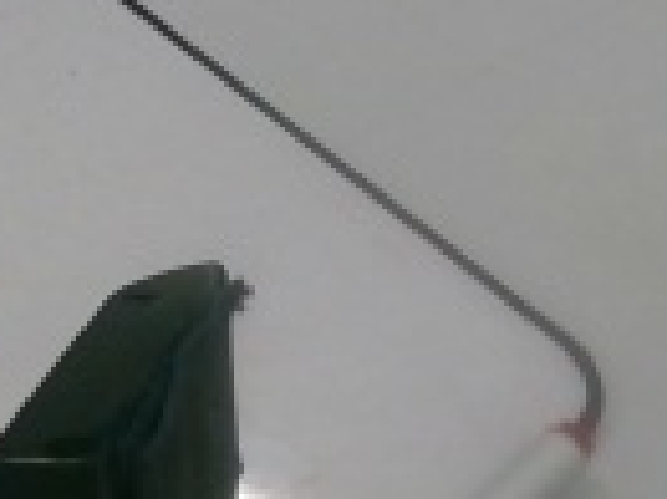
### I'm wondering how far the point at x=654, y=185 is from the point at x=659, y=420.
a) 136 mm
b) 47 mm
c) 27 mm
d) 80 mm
d

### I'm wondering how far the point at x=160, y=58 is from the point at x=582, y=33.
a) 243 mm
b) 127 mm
b

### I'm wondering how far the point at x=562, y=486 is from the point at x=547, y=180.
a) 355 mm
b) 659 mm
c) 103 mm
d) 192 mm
c

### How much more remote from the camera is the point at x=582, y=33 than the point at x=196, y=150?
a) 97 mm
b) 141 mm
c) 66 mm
c

